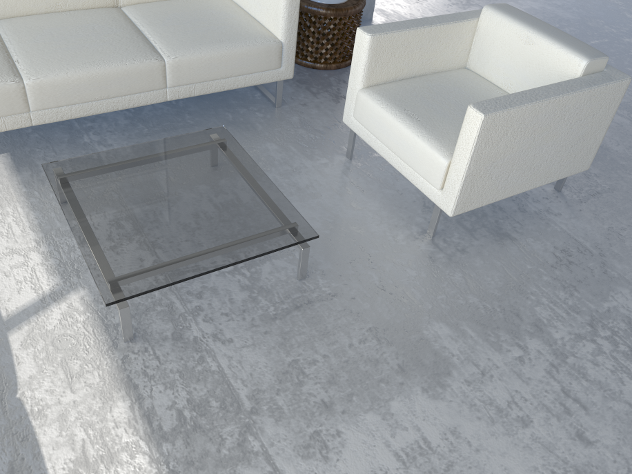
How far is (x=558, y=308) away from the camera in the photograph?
2.22 m

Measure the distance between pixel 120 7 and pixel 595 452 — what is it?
275 centimetres

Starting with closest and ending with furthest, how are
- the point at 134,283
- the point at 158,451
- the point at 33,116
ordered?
1. the point at 158,451
2. the point at 134,283
3. the point at 33,116

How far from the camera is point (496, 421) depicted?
6.00 feet

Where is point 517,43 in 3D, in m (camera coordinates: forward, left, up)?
(2.53, -0.83, 0.80)

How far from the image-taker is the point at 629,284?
2.36 metres

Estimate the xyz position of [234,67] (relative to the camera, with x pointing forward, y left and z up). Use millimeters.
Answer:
(2783, 370, 771)

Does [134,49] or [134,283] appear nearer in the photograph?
[134,283]

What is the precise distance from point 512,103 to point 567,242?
729mm

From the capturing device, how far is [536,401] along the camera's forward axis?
6.22 feet

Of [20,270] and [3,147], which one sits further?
[3,147]

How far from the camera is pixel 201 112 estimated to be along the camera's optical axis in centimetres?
298

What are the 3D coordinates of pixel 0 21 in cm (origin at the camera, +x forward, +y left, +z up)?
(269, 140, 96)

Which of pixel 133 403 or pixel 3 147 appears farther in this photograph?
pixel 3 147

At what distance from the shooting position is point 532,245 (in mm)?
2475

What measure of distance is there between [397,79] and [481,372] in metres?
1.32

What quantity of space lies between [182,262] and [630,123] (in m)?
2.68

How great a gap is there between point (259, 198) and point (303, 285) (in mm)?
352

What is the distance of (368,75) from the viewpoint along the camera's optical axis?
100.0 inches

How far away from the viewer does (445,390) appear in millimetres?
1892

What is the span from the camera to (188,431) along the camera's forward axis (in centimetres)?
170

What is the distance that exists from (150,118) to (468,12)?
5.04 ft

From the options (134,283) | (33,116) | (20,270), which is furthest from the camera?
(33,116)
